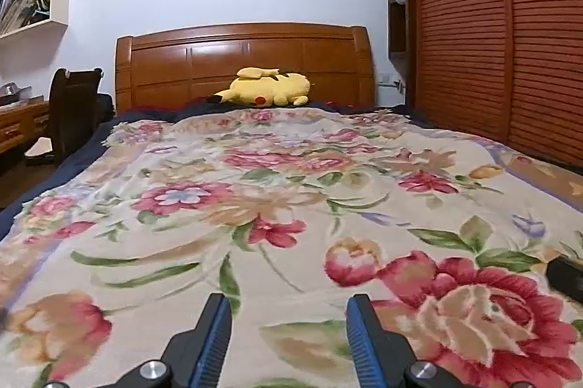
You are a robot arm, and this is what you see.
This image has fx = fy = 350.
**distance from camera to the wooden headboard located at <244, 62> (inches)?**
69.1 inches

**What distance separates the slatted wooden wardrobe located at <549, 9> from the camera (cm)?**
69.3 centimeters

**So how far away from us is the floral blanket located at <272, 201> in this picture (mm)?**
665 millimeters

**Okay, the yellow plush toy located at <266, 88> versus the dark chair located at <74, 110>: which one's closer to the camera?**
the dark chair

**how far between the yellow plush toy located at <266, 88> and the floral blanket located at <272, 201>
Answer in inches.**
43.8 inches

